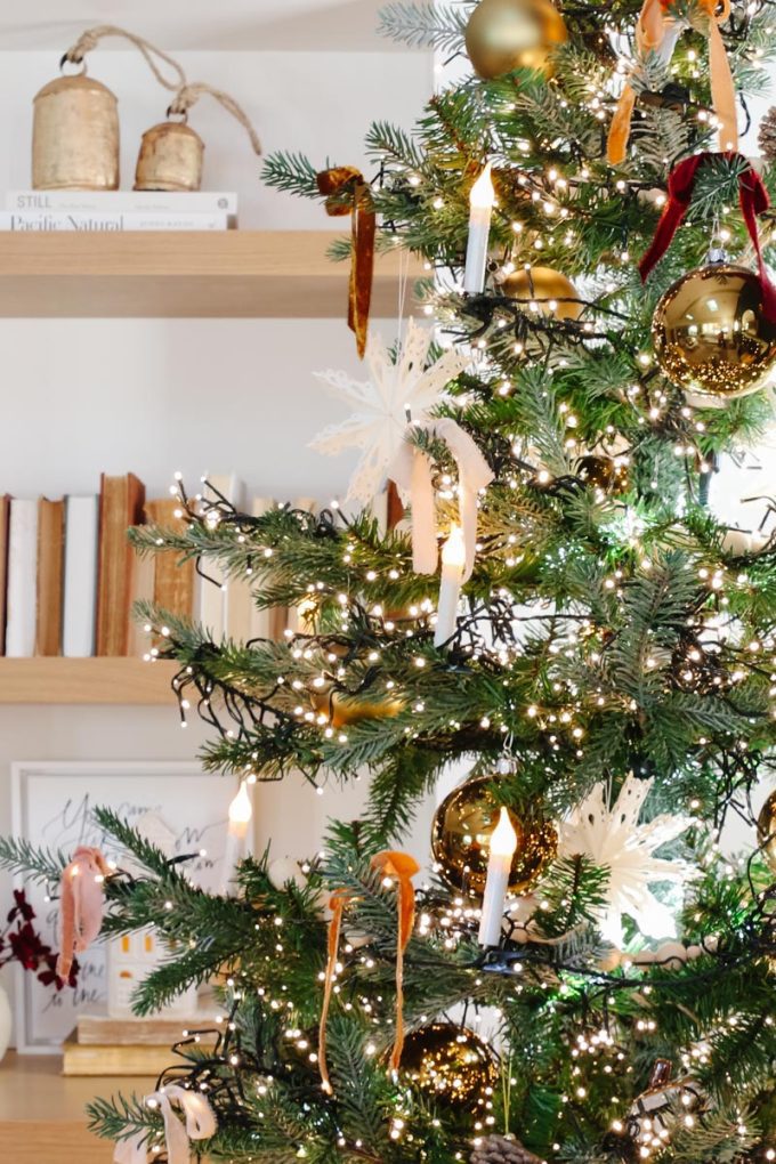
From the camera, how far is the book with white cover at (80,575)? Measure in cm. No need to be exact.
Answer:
240 cm
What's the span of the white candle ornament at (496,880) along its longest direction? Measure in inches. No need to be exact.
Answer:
4 in
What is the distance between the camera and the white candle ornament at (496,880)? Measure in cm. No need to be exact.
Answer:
137 cm
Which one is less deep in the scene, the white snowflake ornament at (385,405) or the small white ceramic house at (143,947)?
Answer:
the white snowflake ornament
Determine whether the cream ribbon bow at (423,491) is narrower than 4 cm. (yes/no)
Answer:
no
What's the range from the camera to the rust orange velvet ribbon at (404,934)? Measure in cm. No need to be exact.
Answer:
140 cm
